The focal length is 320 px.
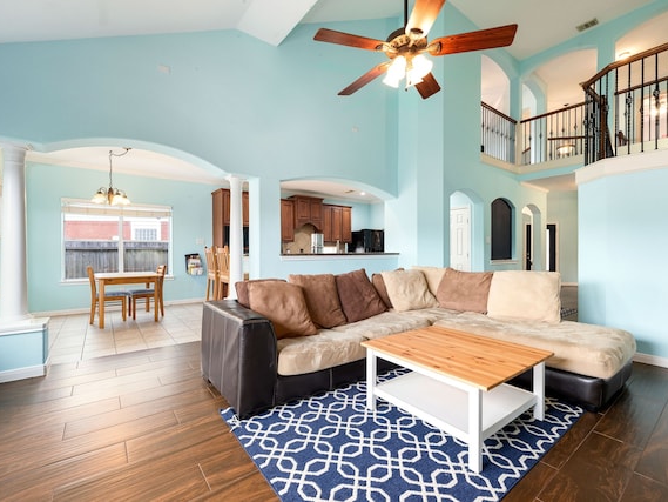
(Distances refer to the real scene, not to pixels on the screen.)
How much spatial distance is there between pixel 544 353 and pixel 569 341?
1.63 ft

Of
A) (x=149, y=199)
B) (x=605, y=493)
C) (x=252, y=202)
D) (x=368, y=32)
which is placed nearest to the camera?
(x=605, y=493)

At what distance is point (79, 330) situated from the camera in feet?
14.1

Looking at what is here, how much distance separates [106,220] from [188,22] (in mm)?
4269

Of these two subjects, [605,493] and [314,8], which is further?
[314,8]

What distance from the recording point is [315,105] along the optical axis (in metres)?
4.49

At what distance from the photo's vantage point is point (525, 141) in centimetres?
749

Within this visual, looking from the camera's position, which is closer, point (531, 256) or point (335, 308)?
point (335, 308)

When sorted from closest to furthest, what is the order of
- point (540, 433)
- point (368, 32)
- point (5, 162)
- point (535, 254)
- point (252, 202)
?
point (540, 433) → point (5, 162) → point (252, 202) → point (368, 32) → point (535, 254)

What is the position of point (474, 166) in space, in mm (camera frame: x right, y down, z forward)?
(2361, -1421, 5462)

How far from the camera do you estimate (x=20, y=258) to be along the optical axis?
2.79m

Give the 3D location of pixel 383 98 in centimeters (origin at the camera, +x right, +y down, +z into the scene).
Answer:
(80, -249, 524)

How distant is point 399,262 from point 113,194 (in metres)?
4.65

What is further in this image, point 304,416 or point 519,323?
point 519,323

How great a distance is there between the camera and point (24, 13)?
7.69 feet

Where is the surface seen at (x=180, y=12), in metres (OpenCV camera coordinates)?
(-1.50, -2.31, 3.06)

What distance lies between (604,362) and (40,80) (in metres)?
4.96

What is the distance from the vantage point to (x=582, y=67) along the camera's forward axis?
704cm

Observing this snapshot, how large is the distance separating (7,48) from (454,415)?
4365 millimetres

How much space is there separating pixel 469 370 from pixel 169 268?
20.6 ft

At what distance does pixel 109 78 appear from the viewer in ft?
9.98

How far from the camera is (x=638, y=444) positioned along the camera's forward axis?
1881mm

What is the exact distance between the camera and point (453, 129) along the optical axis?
5.04 metres
